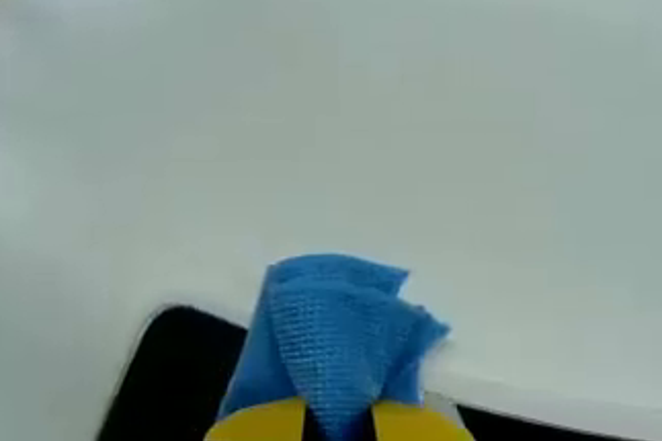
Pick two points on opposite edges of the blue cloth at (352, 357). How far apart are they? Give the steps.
Physical size ≈ 4.9 cm
Opposite edges: (253, 323), (418, 380)
Size in the image = √((418 − 253)² + (380 − 323)²) = 175 px
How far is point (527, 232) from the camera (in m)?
0.146
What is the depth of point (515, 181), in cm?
15.6
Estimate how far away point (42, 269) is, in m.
0.179
